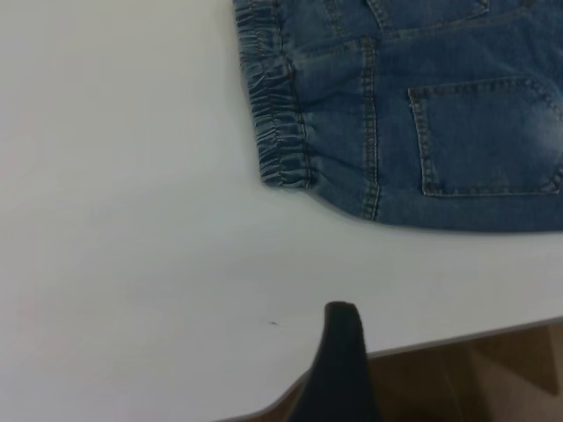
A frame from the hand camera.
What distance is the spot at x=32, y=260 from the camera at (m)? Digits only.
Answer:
0.448
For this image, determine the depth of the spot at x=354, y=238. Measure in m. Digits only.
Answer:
0.445
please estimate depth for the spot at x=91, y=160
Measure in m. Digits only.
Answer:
0.483
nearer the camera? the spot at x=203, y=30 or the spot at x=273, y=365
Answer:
spot at x=273, y=365
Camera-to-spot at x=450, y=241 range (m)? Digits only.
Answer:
0.441
